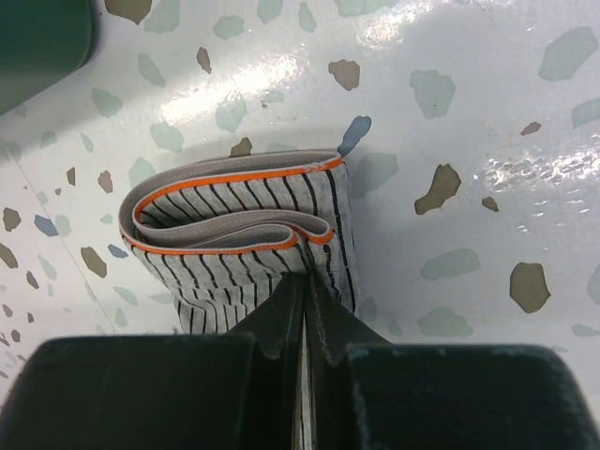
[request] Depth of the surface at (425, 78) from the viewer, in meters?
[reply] 0.111 meters
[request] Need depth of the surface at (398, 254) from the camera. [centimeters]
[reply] 13.8 centimeters
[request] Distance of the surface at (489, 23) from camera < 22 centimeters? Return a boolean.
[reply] true
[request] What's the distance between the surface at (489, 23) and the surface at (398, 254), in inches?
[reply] 3.0 inches
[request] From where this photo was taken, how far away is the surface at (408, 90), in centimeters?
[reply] 11.4 centimeters
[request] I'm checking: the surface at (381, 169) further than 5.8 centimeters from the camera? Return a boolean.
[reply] true
